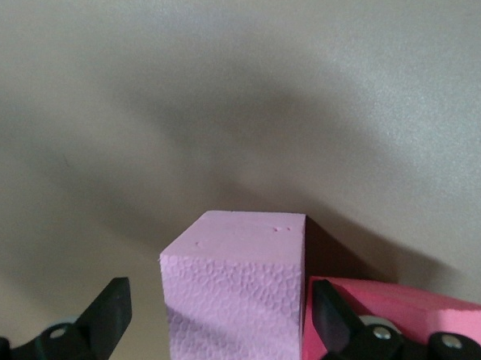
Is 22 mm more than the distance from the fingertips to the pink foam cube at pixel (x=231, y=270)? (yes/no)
No.
